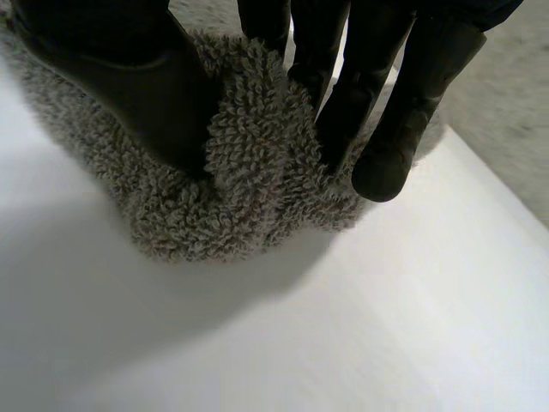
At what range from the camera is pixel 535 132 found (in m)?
0.53

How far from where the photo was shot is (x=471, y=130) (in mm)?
590

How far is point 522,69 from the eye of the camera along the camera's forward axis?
530 millimetres

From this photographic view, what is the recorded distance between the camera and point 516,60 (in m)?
0.53

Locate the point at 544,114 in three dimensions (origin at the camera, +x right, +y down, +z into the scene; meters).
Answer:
(0.427, -0.139, 0.524)

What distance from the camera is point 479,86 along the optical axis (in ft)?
1.87

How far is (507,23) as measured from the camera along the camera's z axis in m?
0.53

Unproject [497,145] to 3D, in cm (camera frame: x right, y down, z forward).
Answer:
(38.4, -9.8, 57.0)

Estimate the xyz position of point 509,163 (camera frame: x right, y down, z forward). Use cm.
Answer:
(40.1, -6.7, 56.4)

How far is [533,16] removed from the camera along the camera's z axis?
1.678 ft

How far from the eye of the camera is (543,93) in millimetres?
520

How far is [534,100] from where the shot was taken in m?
0.53
